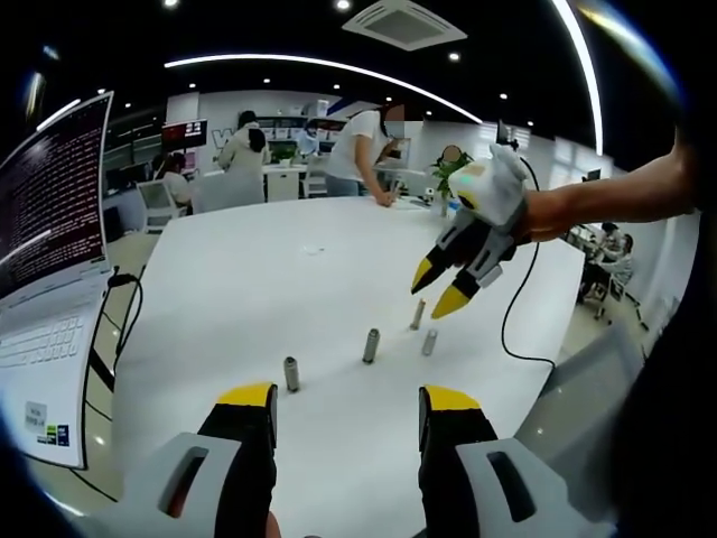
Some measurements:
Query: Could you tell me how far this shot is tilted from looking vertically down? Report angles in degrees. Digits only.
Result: 62
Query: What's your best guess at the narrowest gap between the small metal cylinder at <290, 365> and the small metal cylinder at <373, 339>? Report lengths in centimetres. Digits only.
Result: 9.5
